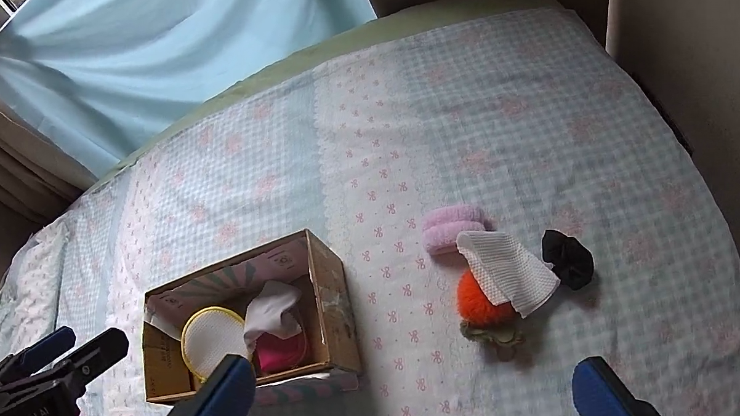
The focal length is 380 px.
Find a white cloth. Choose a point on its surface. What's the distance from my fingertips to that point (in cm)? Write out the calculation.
Where the fingertips would meet: pixel (413, 356), depth: about 12.9 cm
White cloth: pixel (507, 272), depth: about 40.1 cm
Forward = object depth - fingertip depth = 40.1 - 12.9 = 27.2 cm
Right of the fingertips: about 10.4 cm
Down from the fingertips: about -1.5 cm
Straight-line distance = sqrt(forward^2 + right^2 + down^2) = sqrt(27.2^2 + 10.4^2 + (-1.5)^2) = 29.2 cm
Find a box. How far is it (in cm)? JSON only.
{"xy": [162, 330], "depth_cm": 49.1}
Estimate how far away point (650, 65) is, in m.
0.635
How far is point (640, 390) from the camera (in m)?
0.343
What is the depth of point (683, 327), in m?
0.355
